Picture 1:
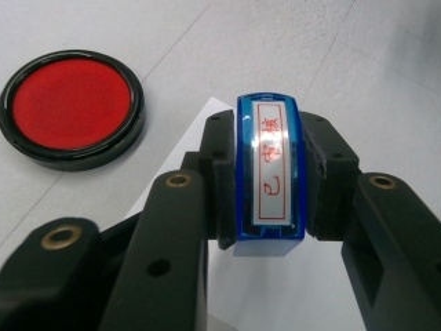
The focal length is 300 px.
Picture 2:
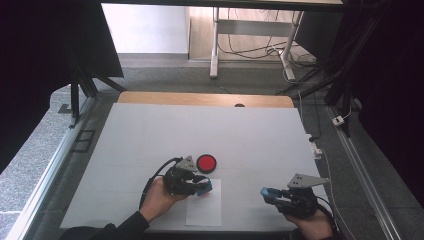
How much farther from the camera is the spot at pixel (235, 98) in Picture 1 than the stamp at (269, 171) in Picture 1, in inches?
around 4.1 inches
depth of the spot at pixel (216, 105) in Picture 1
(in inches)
around 7.2 inches
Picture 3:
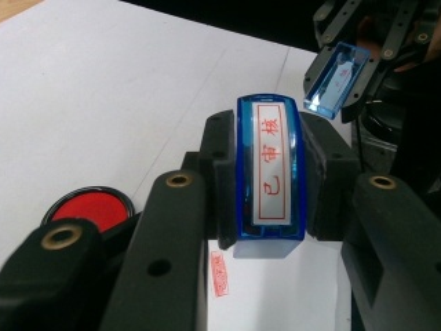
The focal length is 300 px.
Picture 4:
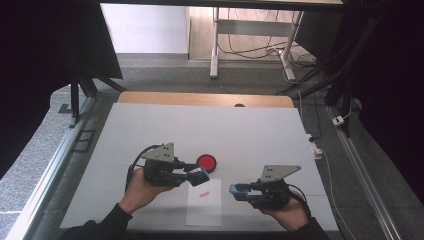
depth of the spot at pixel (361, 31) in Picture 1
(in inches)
around 8.8 inches
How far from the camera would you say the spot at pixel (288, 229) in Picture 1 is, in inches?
around 3.5 inches
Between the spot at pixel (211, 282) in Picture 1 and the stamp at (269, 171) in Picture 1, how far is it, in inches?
around 3.2 inches
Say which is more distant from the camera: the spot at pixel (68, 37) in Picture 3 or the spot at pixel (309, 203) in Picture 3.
the spot at pixel (68, 37) in Picture 3
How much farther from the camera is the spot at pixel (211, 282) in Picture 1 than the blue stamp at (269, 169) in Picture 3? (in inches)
2.2 inches
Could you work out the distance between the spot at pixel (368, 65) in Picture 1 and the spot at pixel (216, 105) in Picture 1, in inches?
around 4.7 inches
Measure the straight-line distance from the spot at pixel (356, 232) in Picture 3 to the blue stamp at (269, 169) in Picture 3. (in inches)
around 1.1 inches
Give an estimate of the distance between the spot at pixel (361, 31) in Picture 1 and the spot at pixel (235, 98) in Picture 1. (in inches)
around 4.9 inches
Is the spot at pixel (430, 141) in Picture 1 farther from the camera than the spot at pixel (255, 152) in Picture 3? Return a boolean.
true
